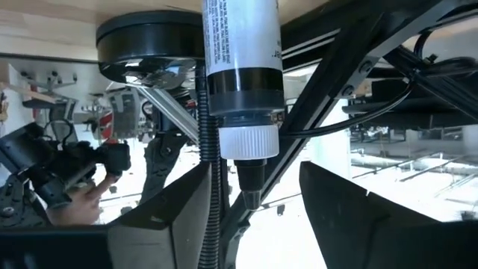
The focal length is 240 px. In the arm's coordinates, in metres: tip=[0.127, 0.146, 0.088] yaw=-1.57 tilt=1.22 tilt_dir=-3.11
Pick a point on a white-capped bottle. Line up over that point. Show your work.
White-capped bottle: pixel (240, 75)
Where the gripper would land: (258, 114)
Gap right in the picture ≈ -0.007 m
Gap up in the picture ≈ 0.004 m
Picture right, in the arm's axes = (cos(yaw), sin(yaw)) = (cos(-1.57), sin(-1.57)) = (0.001, -1.000)
Picture up, in the arm's axes = (-sin(yaw), cos(yaw)) = (1.000, 0.001)
Move = gap right × picture right + gap up × picture up = -0.007 × (0.001, -1.000) + 0.004 × (1.000, 0.001) = (0.004, 0.007) m
New position = tip + move = (0.127, 0.146) + (0.004, 0.007) = (0.131, 0.153) m
Distance to move = √(0.004² + 0.007²) = 0.008 m
Already lined up (within 0.02 m)? 0.008 < 0.02, so yes
